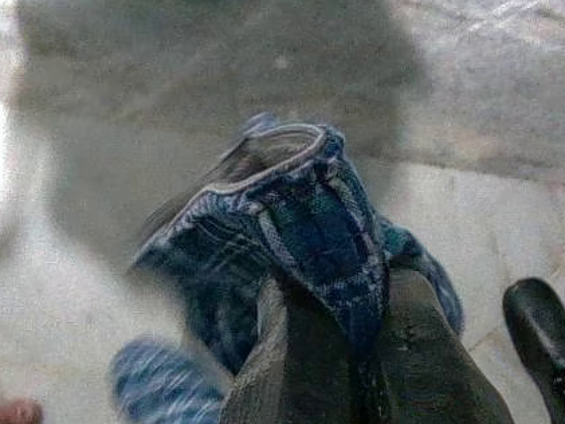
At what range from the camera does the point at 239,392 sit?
65mm

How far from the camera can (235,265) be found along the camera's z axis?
109 mm

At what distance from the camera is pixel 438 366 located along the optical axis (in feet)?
0.203

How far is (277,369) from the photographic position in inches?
2.48

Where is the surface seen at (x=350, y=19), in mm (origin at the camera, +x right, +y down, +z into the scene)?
(85, -235, 688)

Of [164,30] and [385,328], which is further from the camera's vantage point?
[164,30]

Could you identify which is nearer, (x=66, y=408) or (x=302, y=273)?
(x=302, y=273)

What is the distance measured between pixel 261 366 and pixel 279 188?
0.022 metres

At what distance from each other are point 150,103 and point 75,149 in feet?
0.344

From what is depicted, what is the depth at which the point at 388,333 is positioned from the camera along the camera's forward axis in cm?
6.7

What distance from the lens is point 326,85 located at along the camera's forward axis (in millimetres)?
678

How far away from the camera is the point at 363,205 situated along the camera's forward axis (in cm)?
7.1

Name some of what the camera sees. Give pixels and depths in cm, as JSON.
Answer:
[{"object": "blue checked garment", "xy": [303, 222], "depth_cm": 7.0}]

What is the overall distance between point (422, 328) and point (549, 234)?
0.653 meters

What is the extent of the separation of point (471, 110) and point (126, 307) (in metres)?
0.473

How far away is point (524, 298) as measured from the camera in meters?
0.624

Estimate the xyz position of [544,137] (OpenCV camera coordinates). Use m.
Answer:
(0.317, -0.090, 0.656)

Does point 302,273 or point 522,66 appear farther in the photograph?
point 522,66
